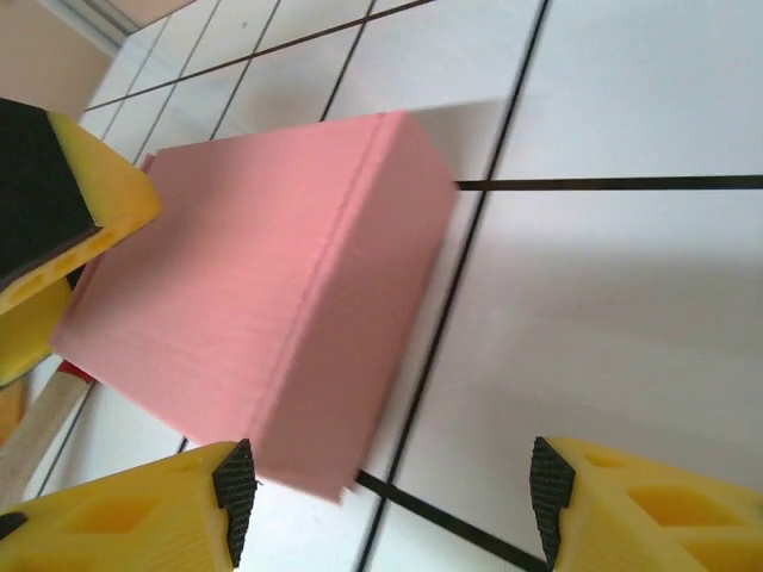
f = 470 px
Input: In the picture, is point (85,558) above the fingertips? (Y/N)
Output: N
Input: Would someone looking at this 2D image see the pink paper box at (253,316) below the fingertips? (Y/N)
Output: N
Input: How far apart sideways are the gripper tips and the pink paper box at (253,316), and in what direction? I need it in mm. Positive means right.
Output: -37
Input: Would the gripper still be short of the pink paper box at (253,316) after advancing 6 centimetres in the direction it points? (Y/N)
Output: N
